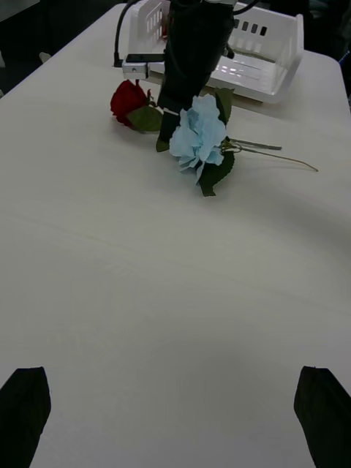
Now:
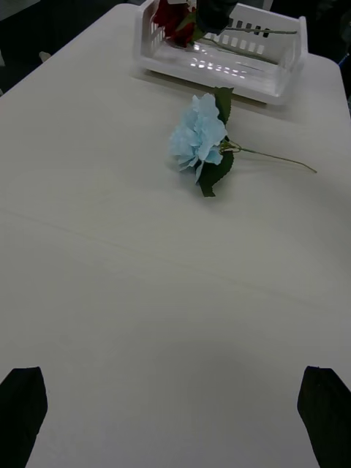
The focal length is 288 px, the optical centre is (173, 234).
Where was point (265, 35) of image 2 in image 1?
[262, 33]
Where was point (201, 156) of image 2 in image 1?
[202, 157]
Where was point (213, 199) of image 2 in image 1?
[214, 199]
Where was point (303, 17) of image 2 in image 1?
[300, 15]
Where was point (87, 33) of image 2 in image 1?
[84, 33]
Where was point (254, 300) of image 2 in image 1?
[257, 299]
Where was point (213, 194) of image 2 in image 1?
[214, 194]
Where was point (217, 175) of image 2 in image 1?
[218, 175]
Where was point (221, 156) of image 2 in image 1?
[222, 157]
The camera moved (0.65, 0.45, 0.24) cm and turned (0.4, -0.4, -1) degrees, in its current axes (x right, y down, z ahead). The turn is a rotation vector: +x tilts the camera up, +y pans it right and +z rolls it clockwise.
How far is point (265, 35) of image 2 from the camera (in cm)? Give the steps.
In image 1: (262, 33)
Lens distortion: small
Corrected for the turn = (262, 33) rotated by (-0.4, 0.4, 1) degrees = (267, 37)
Disparity in x = 267 - 265 = 2 px, too small to triangulate
Depth ≈ 75.8 cm
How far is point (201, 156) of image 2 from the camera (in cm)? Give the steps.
In image 1: (202, 157)
Lens distortion: small
Corrected for the turn = (202, 157) rotated by (-0.4, 0.4, 1) degrees = (205, 160)
Disparity in x = 205 - 201 = 4 px, too small to triangulate
Depth ≈ 43.1 cm
